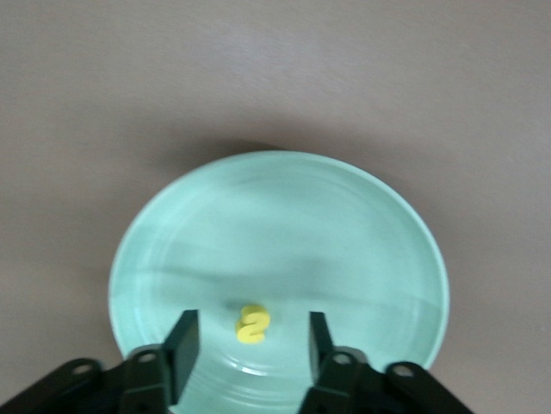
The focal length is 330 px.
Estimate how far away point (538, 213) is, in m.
0.202
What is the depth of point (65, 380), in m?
0.099
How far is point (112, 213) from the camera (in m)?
0.203
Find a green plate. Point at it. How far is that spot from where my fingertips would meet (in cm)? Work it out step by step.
Where the fingertips would meet: at (255, 329), depth ≈ 16.4 cm
Green plate: at (294, 233), depth ≈ 20.2 cm
Forward = object depth - fingertip depth = 20.2 - 16.4 = 3.8 cm
Right of the fingertips ≈ 2.1 cm
Down from the fingertips ≈ -4.5 cm
Total distance = √(forward² + right² + down²) = √(3.8² + 2.1² + (-4.5)²) = 6.3 cm
